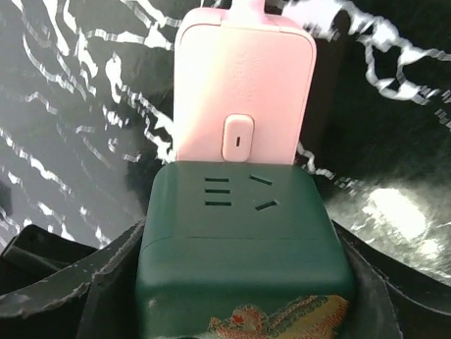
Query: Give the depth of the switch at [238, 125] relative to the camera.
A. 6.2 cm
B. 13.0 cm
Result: B
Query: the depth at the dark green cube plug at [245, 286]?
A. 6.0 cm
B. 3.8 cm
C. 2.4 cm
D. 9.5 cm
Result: D
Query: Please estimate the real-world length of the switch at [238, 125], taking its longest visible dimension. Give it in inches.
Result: 0.7 in
